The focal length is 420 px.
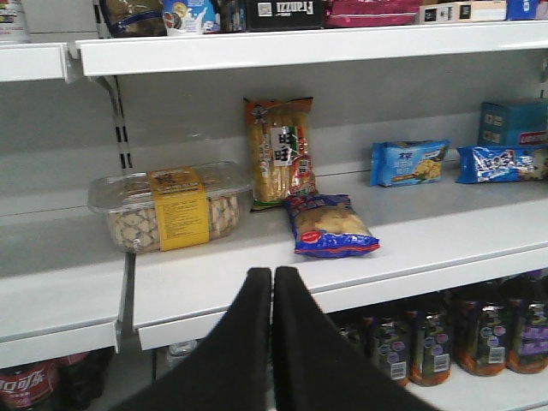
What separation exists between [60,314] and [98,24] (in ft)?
1.51

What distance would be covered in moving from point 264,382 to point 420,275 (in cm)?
53.0

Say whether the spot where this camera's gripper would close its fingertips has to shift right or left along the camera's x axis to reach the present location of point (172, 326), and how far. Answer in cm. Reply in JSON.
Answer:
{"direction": "left", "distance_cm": 11.7}

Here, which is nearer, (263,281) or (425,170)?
(263,281)

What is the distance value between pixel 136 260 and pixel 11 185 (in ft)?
1.01

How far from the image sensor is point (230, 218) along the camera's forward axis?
0.66 meters

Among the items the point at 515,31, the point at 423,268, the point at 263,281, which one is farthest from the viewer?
the point at 423,268

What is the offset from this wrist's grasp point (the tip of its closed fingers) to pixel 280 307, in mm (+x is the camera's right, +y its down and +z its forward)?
(1, -5, -26)

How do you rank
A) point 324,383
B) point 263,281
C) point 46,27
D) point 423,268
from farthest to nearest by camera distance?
point 46,27 → point 423,268 → point 263,281 → point 324,383

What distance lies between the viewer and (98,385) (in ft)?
2.44

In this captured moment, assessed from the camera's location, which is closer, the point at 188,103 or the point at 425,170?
the point at 188,103

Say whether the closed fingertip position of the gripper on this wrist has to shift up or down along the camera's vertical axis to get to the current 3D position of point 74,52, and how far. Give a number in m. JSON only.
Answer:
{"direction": "up", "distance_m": 0.158}

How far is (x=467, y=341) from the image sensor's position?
29.76 inches

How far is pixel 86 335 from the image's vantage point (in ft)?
1.57

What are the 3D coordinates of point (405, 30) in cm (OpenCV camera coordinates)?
(13.5, -17.2, 43.9)

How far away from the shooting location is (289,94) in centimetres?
80.6

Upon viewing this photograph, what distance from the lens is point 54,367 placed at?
658mm

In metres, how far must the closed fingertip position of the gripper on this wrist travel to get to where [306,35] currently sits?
0.34

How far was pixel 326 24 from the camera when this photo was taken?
0.50m

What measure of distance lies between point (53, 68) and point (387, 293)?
1.482ft

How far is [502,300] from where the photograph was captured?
0.75 meters

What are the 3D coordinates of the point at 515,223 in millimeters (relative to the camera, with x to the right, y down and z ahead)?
(380, 45, 672)

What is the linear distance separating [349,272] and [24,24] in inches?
18.03

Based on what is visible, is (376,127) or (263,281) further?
(376,127)

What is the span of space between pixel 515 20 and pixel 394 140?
15.09 inches

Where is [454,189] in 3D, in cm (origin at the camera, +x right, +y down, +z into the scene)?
(34.8, -1.1, 82.5)

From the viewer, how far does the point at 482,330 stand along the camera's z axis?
736 mm
